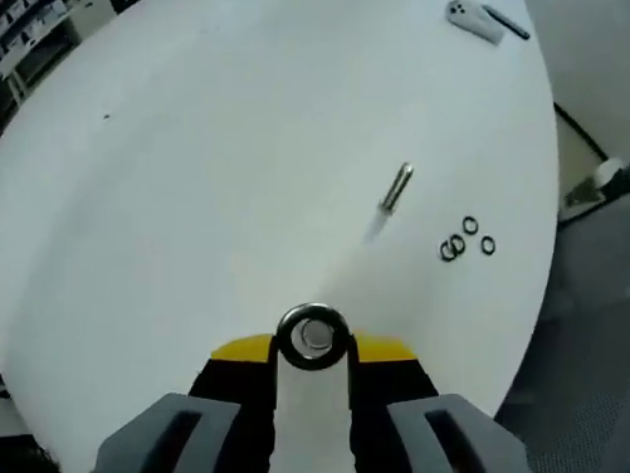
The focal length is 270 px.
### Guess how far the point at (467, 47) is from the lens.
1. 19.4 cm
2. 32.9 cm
2

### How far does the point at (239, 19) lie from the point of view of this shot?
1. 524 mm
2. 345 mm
2

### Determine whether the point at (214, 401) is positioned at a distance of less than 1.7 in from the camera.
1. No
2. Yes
1

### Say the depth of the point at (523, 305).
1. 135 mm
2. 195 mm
2

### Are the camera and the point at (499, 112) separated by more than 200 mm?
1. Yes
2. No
1

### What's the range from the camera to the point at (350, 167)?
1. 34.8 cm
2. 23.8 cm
2

